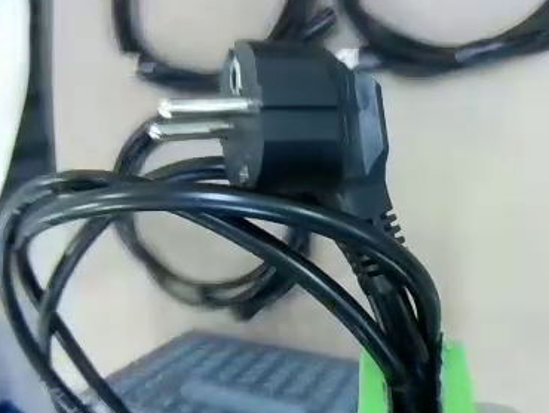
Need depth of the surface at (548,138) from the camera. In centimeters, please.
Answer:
28.3 cm
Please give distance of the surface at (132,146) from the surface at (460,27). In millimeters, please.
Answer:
240 mm
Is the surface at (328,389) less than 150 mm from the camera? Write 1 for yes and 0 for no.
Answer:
0
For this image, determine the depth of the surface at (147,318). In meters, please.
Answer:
0.436 m
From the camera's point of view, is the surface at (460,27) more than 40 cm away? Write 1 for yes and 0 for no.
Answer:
0
